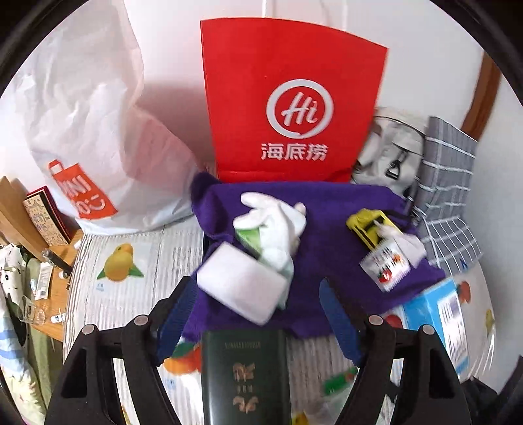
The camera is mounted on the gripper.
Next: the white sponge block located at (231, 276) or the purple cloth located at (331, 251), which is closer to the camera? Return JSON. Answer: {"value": "white sponge block"}
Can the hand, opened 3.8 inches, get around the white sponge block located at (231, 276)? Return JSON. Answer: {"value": true}
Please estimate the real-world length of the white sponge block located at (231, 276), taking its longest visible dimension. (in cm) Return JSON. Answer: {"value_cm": 8.1}
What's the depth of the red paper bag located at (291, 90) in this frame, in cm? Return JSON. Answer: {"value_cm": 19.2}
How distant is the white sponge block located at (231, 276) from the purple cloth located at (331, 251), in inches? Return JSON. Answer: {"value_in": 6.2}
